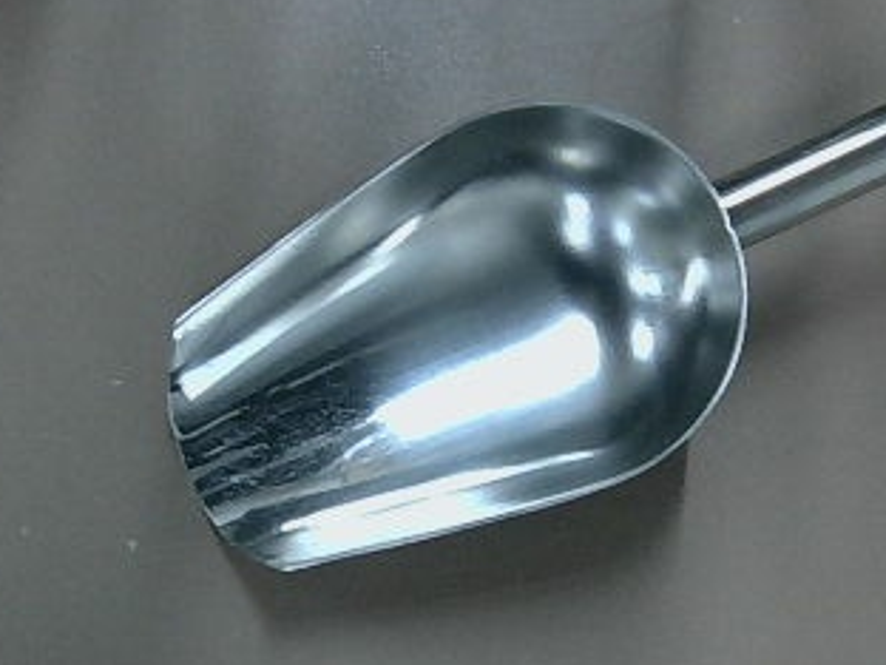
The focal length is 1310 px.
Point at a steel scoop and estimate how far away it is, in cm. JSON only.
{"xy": [469, 333], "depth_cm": 33.8}
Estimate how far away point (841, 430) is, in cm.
36.4
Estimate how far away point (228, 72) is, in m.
0.36
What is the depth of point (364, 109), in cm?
36.7
